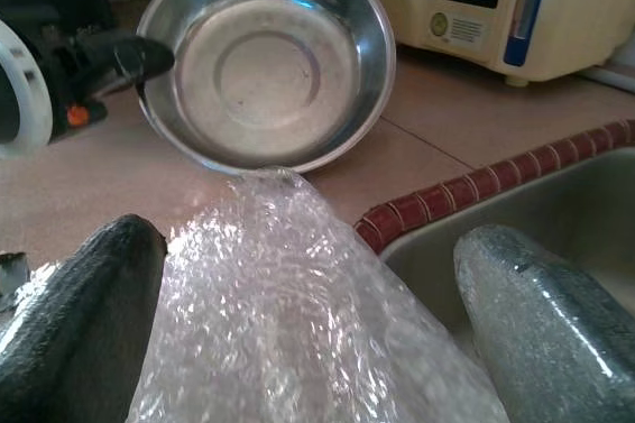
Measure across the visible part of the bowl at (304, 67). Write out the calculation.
Actual size ≈ 14.1 cm
Opposite edges: (174, 67), (394, 67)
Apparent size = 394 - 174 = 220 px
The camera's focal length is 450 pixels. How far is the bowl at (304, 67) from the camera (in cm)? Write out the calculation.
Depth = focal length · actual size / apparent size = 450 · 14.1 / 220 = 28.8 cm
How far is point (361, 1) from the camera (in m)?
0.277
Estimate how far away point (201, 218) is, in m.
0.210
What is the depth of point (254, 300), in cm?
16.7
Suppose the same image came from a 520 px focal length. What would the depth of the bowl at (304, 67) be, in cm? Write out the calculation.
Depth = focal length · actual size / apparent size = 520 · 14.1 / 220 = 33.3 cm
